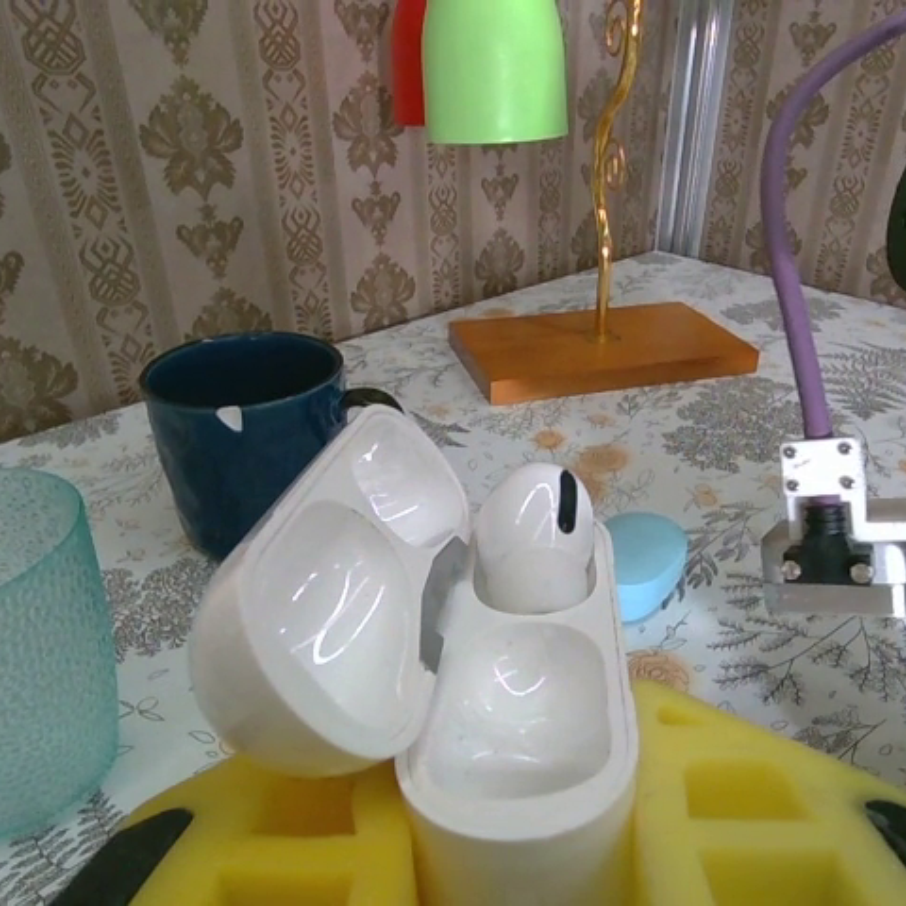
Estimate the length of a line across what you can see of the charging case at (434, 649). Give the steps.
True size ≈ 3.9 cm
Edges: (266, 517), (632, 806)
Size in pixels = √((632 - 266)² + (806 - 517)²) = 466 px
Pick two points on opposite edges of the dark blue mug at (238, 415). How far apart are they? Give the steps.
True size ≈ 9.7 cm
Edges: (167, 476), (325, 342)
Size in pixels = √((325 - 167)² + (476 - 342)²) = 207 px
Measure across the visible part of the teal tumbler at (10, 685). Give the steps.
True size ≈ 11.2 cm
Edges: (10, 470), (10, 837)
Size in pixels = 837 - 470 = 367 px
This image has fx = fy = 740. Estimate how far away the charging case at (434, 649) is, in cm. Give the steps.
Distance from the camera = focal length · true size / size in pixels = 740 · 3.9 / 466 = 6.2 cm
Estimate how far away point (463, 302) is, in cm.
70.5
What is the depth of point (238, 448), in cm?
31.0
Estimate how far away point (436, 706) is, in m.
0.068
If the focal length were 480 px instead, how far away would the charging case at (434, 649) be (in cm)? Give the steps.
Distance from the camera = focal length · true size / size in pixels = 480 · 3.9 / 466 = 4.0 cm
